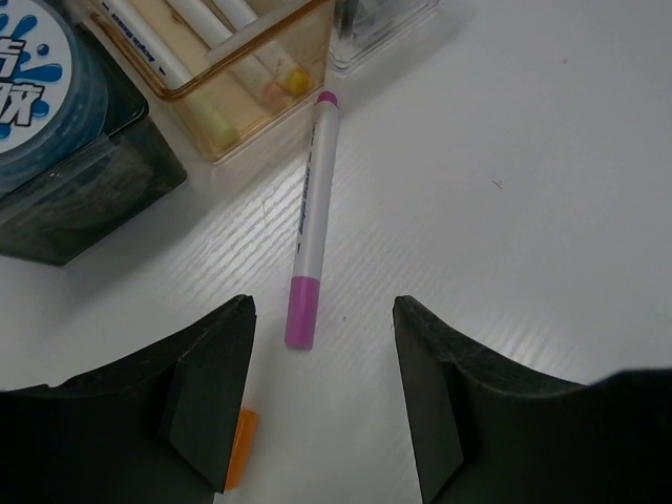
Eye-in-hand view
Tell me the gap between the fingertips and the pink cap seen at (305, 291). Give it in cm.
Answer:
3.6
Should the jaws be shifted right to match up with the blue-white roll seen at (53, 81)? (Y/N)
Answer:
N
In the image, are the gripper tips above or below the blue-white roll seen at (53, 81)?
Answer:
below
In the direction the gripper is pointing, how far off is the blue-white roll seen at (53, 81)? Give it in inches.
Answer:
1.5
